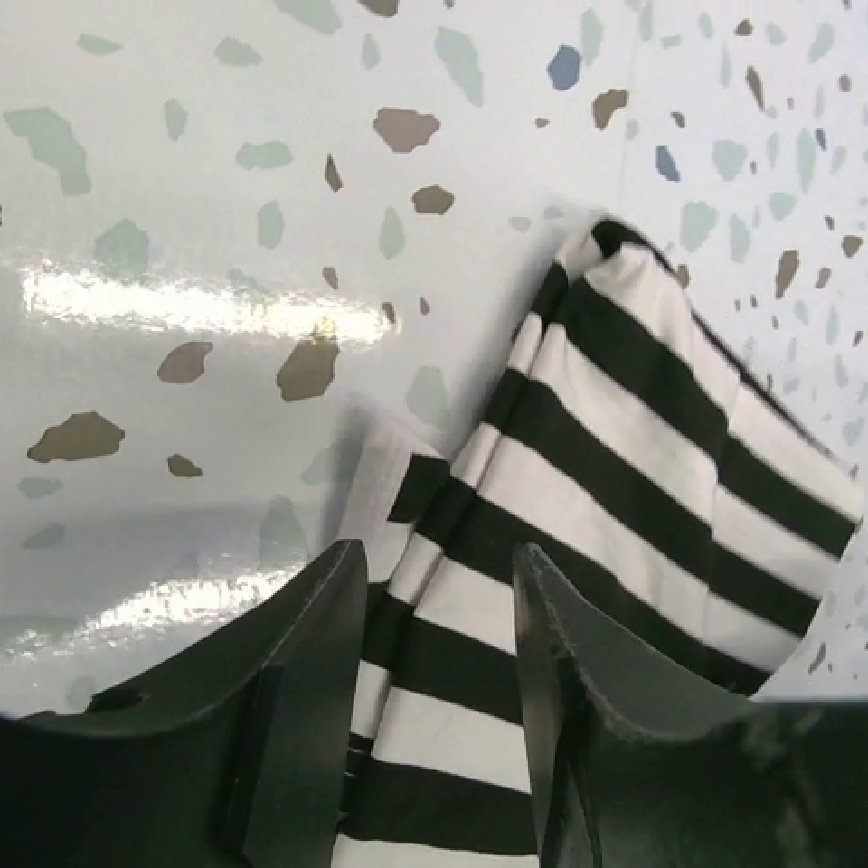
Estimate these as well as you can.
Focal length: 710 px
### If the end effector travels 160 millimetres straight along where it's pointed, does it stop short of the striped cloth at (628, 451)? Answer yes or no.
no

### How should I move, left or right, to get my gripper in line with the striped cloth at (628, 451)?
right

